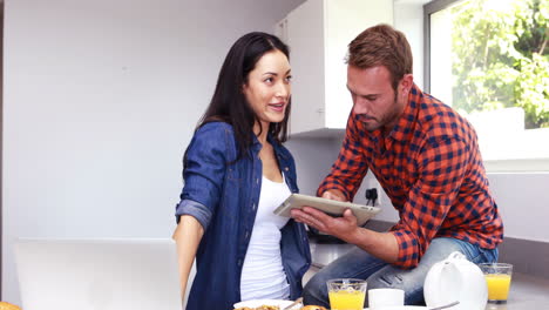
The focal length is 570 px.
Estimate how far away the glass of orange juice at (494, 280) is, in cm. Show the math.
Endpoints: (496, 262), (496, 303)
Real size ≈ 11.4 cm
Apparent size = 303 - 262 = 41 px
Depth = focal length × real size / apparent size = 570 × 11.4 / 41 = 158.5 cm
